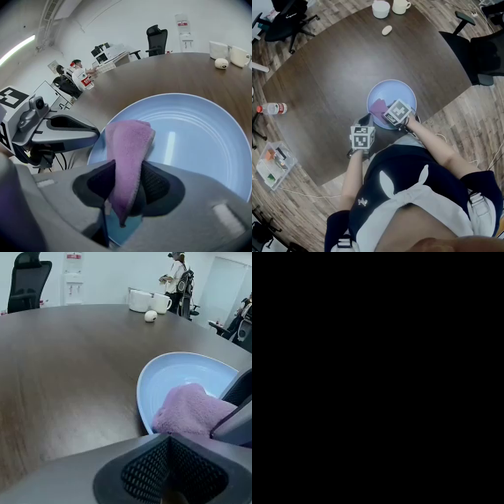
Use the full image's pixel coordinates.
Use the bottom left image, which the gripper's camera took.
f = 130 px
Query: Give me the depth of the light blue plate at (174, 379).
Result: Measured from the camera, the light blue plate at (174, 379) is 8.7 inches away.
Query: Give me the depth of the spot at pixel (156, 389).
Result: Measured from the camera, the spot at pixel (156, 389) is 7.7 inches away.
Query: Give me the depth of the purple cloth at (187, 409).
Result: Measured from the camera, the purple cloth at (187, 409) is 4.8 inches away.
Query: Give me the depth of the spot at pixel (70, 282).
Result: Measured from the camera, the spot at pixel (70, 282) is 77.4 inches away.
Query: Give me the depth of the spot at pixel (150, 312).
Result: Measured from the camera, the spot at pixel (150, 312) is 18.9 inches away.
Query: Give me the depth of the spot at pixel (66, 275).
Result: Measured from the camera, the spot at pixel (66, 275) is 73.9 inches away.
